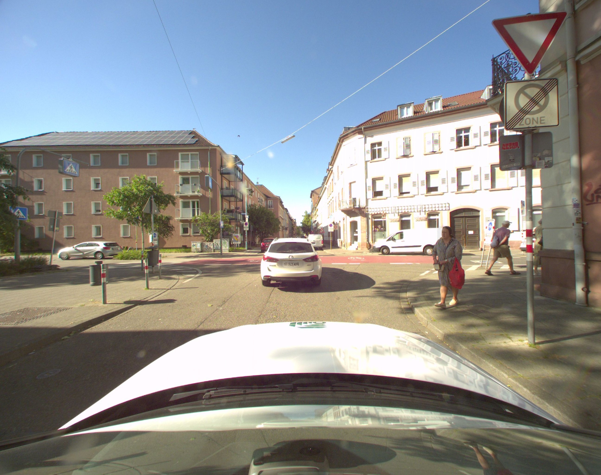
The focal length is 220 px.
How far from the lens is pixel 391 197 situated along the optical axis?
21694 millimetres

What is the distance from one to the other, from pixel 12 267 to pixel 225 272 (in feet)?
31.8

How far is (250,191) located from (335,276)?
128ft

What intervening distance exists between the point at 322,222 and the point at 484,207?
35.4 m

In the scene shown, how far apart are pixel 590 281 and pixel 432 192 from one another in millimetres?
18753

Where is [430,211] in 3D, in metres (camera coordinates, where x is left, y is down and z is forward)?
(-11.48, -2.25, 20.44)

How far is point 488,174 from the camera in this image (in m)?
18.7

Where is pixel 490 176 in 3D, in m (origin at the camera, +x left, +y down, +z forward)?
(-15.45, -4.90, 18.68)

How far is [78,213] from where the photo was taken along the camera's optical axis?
2652 centimetres

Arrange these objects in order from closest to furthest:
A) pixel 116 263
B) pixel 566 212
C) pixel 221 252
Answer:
pixel 566 212 → pixel 116 263 → pixel 221 252

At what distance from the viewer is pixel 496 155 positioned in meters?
2.94

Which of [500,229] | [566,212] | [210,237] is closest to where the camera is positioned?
[566,212]

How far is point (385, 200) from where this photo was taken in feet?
71.9

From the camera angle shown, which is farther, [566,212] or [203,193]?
[203,193]

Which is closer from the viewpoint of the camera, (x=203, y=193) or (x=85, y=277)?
(x=85, y=277)

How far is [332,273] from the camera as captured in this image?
9.16 m

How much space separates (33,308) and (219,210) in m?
21.0

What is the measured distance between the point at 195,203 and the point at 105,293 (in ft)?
75.7

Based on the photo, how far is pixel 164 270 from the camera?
10288 millimetres

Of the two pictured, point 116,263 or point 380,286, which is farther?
point 116,263

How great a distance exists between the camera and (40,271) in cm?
1029

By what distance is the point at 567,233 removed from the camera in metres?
4.09

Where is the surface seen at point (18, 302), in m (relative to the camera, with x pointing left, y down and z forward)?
(6.48, 1.48, 5.09)
